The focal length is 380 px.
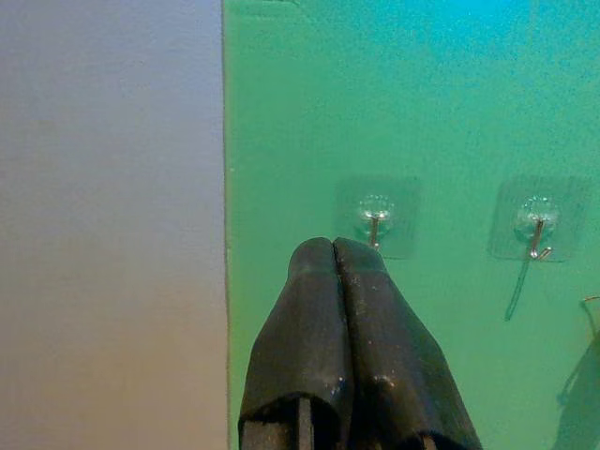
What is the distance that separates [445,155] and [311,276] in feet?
0.616

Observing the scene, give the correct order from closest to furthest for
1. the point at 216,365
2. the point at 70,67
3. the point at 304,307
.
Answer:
the point at 304,307 < the point at 70,67 < the point at 216,365

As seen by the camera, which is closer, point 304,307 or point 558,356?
point 304,307

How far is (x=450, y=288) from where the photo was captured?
0.843ft

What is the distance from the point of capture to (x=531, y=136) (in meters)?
0.225

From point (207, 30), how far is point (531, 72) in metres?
0.190

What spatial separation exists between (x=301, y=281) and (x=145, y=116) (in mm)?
213

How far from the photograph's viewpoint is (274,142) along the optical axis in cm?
23.9

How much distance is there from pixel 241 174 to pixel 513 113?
0.558ft

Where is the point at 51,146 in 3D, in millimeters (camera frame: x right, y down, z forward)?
(-170, -53, 255)

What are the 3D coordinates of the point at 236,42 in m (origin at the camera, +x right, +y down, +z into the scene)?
(-0.039, -0.108, 0.223)

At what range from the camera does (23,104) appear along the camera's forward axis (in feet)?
0.811

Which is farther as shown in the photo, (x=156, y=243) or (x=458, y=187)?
(x=156, y=243)

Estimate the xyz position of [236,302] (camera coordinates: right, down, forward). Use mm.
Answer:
(-48, 57, 278)

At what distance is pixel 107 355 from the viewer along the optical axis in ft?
1.013

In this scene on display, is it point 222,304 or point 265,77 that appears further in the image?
point 222,304

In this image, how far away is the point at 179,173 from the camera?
0.832ft

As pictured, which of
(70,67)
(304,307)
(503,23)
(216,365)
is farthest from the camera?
(216,365)

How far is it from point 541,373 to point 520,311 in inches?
2.11

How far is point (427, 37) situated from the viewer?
8.46 inches

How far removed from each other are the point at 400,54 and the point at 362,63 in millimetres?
22

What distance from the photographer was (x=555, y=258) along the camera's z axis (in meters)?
0.244

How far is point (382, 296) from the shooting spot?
6.9cm
